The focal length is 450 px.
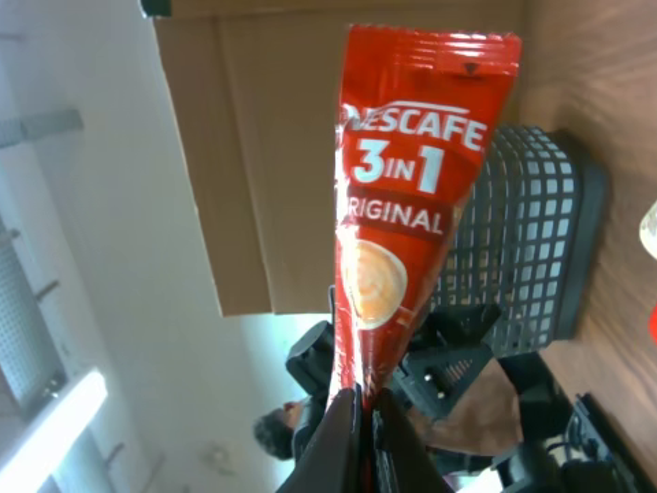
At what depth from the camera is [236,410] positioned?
120.14 inches

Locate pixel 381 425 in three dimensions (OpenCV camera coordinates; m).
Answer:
(0.009, 0.030, 0.073)

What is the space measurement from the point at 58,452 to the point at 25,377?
1.255 feet

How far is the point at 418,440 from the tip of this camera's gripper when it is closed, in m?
0.027

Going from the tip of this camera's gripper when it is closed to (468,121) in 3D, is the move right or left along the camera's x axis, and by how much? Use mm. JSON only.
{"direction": "right", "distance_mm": 21}

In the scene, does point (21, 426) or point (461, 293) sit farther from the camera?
point (21, 426)

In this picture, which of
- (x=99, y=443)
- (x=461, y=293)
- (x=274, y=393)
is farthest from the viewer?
(x=274, y=393)

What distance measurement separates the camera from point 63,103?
98.18 inches

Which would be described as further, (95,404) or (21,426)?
(95,404)

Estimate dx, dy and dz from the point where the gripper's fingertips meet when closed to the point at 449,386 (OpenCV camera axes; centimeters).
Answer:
(10.5, 9.6, 31.2)

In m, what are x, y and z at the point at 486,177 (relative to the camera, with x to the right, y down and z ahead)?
(0.207, -0.090, 0.565)

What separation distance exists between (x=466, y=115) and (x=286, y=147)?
949 millimetres

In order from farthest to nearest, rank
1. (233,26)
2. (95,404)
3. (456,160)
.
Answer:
(95,404)
(233,26)
(456,160)

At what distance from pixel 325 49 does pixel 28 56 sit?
2.248 metres

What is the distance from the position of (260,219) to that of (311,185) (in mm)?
153

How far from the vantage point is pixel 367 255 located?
0.091 m

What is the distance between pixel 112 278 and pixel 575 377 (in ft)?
8.779

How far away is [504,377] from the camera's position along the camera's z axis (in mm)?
1385

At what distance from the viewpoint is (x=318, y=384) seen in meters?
0.498

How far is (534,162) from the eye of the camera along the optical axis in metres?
0.574

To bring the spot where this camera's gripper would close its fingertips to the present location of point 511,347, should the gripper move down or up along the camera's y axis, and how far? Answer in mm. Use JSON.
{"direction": "down", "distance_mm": 131}

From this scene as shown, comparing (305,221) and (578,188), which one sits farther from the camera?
(305,221)

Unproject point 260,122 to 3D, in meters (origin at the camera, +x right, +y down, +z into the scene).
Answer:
(-0.148, -0.275, 0.999)

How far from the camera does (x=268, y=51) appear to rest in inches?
37.05

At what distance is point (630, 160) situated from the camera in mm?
501

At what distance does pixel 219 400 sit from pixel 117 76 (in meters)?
2.057

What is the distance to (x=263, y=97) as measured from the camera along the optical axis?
978 millimetres
